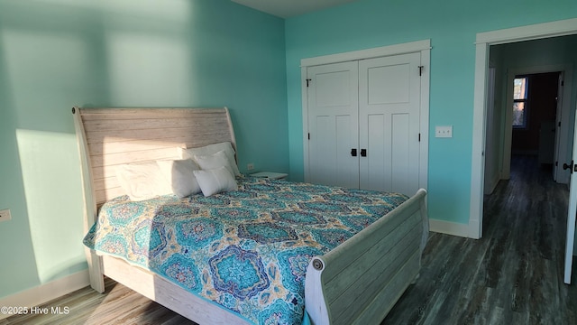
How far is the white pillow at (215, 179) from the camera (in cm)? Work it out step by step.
Edges: (199, 186), (235, 178)
Real span ≈ 33.1 cm
Span in pixels = sqrt((235 - 199)^2 + (186 - 178)^2) = 37 px
Focal length ≈ 350 px
Distance from the camera = focal length * real span / span in pixels = 350 * 33.1 / 37 = 313.1 cm
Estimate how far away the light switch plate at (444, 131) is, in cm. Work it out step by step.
Edges: (434, 131), (452, 131)
Real span ≈ 19.3 cm
Span in pixels = 452 - 434 = 18 px
Distance from the camera = focal length * real span / span in pixels = 350 * 19.3 / 18 = 375.3 cm
